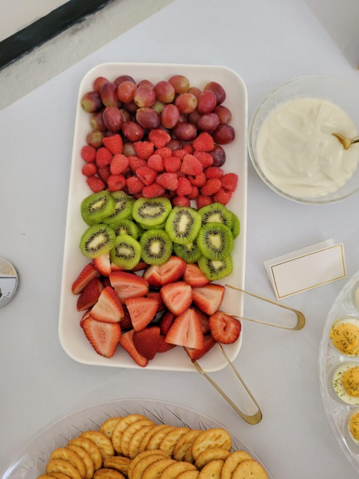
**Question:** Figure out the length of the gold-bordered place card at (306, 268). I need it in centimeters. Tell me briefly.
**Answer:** I'd say 9.2 centimeters.

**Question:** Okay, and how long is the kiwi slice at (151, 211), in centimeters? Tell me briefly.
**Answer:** It measures roughly 4.7 centimeters.

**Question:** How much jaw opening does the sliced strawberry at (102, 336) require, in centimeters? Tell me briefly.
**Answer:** I'd put it at 3.9 centimeters.

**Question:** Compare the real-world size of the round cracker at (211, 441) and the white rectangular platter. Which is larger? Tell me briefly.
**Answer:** The white rectangular platter.

